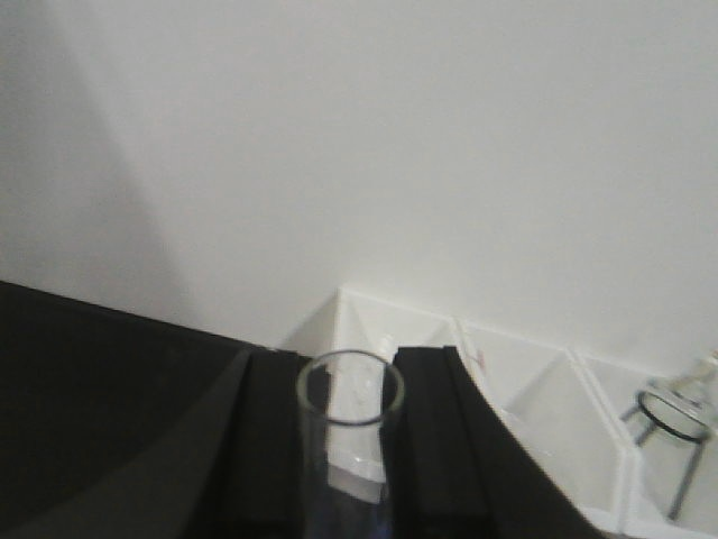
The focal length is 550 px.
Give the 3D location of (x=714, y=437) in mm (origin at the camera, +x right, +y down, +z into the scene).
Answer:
(424, 219, 641)

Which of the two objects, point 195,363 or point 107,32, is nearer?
point 107,32

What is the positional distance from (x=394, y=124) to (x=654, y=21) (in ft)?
0.92

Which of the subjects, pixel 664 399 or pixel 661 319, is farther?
pixel 661 319

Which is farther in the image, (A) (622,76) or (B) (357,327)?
(B) (357,327)

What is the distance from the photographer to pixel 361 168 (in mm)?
633

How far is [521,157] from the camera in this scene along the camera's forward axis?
624 mm

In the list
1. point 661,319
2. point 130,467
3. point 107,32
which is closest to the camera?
point 130,467

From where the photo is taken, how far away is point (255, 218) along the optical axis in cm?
66.0

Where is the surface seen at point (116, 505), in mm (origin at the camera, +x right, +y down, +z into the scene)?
(-27, 31, 67)

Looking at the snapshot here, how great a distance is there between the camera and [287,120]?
0.61 metres

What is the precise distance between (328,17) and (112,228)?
352mm

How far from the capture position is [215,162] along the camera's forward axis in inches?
24.94

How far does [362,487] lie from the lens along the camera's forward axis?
9.9cm

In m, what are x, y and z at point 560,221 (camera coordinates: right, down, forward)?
(0.253, -0.030, 0.654)

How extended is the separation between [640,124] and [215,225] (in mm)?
491

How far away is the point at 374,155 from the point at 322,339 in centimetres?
25.4

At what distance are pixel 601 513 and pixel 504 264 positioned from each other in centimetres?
27.9

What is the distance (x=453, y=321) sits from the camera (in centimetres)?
69.9

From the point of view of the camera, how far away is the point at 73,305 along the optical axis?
2.283 feet

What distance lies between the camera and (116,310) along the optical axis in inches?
28.05

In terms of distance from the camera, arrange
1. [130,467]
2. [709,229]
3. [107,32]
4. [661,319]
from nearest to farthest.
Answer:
[130,467]
[107,32]
[709,229]
[661,319]

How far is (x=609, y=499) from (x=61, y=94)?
0.71 meters
